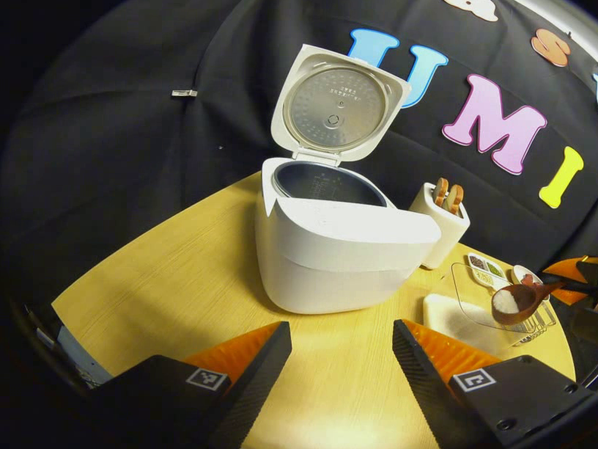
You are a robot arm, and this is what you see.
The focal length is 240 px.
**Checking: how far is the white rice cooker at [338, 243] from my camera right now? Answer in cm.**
Roughly 22.6 centimetres

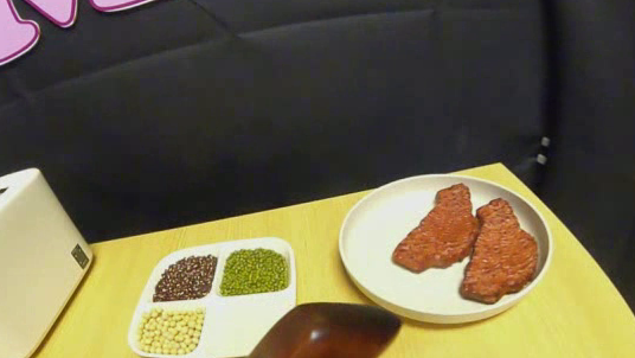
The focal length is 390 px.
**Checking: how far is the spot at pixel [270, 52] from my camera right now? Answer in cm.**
Roughly 49.1 centimetres

